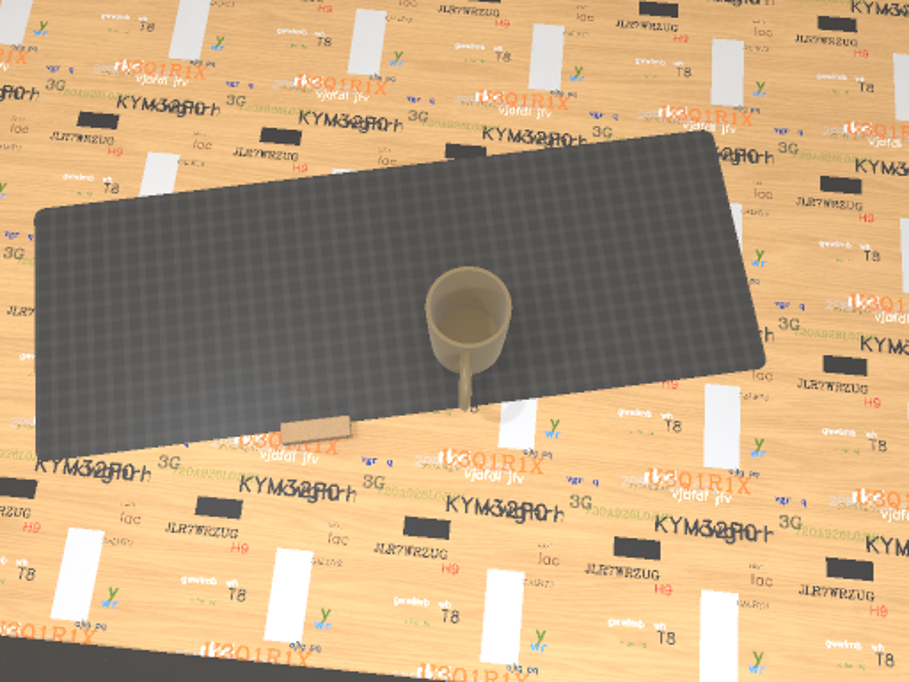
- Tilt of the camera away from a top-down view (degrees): 17
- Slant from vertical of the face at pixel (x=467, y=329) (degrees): 90
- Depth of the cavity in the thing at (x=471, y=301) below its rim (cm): 8.5
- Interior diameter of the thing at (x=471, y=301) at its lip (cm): 6.3
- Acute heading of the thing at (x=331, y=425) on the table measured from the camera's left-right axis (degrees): 7
